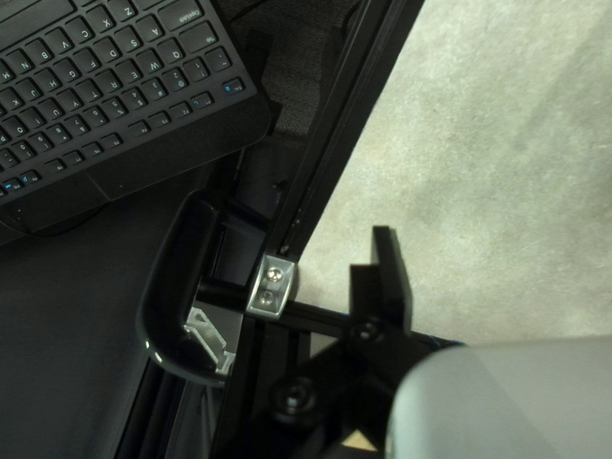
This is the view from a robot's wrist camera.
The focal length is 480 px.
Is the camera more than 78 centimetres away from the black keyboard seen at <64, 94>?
nope

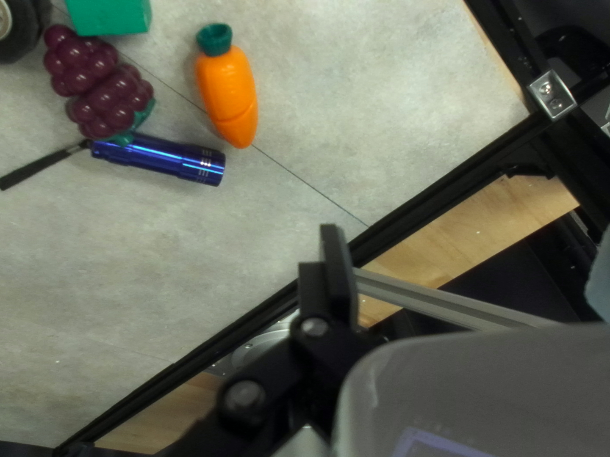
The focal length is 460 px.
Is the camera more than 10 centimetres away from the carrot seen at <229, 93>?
yep

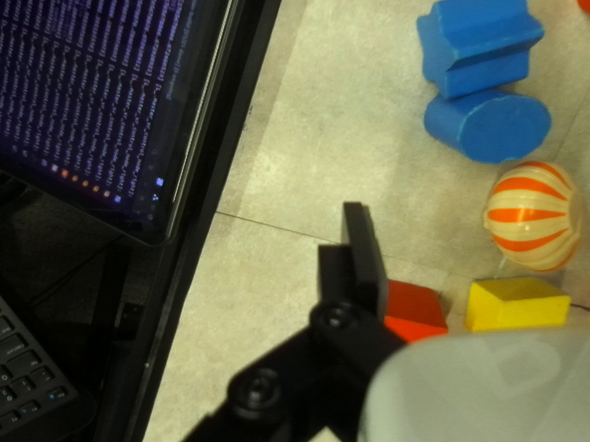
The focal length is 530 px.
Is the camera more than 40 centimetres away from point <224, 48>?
nope

